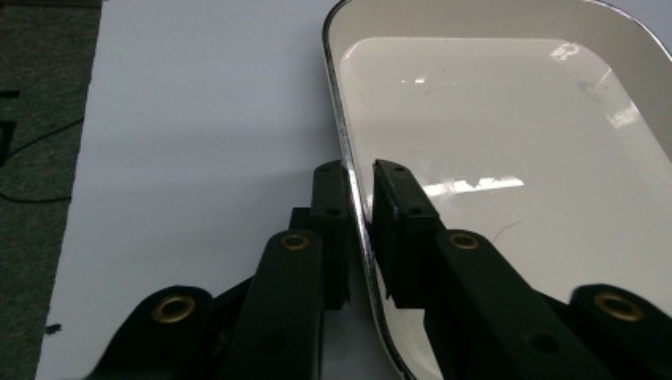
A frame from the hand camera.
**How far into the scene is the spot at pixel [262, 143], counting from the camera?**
The spot at pixel [262, 143] lies at roughly 12.0 cm from the camera.

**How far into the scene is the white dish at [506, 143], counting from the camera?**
The white dish at [506, 143] lies at roughly 13.6 cm from the camera.

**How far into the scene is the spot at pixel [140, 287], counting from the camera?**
The spot at pixel [140, 287] lies at roughly 9.4 cm from the camera.

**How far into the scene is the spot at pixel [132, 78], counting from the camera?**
The spot at pixel [132, 78] lies at roughly 12.4 cm from the camera.

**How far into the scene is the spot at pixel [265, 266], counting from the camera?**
The spot at pixel [265, 266] lies at roughly 6.1 cm from the camera.

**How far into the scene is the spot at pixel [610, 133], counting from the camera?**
The spot at pixel [610, 133] lies at roughly 14.6 cm from the camera.

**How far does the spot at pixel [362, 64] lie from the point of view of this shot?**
Along the camera's viewing axis, the spot at pixel [362, 64] is 14.2 cm out.

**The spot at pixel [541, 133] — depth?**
The photo places the spot at pixel [541, 133] at a depth of 14.0 cm.

